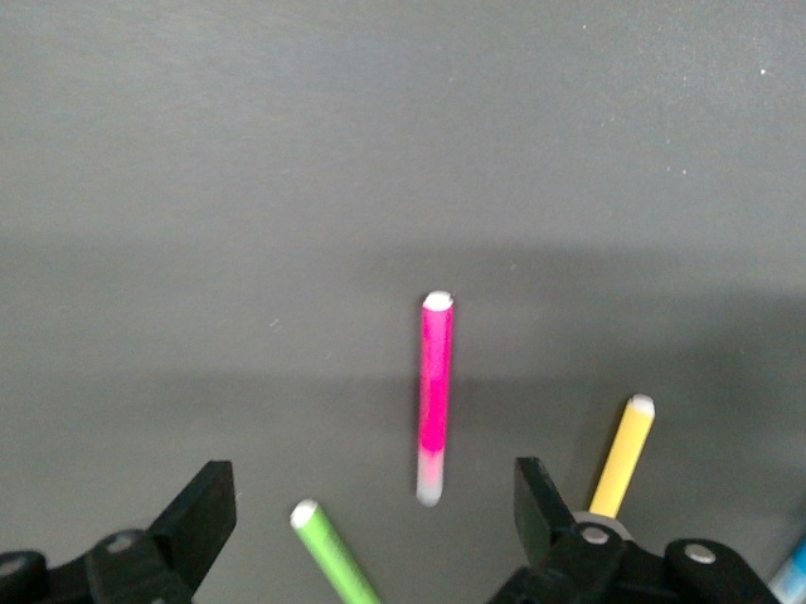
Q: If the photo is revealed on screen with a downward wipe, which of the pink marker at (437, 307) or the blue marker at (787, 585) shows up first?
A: The pink marker
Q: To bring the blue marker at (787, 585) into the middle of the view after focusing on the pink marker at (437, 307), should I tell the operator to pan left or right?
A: Right
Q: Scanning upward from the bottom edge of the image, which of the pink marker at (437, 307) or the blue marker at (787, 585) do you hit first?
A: The blue marker
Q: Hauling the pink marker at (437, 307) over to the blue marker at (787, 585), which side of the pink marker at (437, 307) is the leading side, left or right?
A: Right
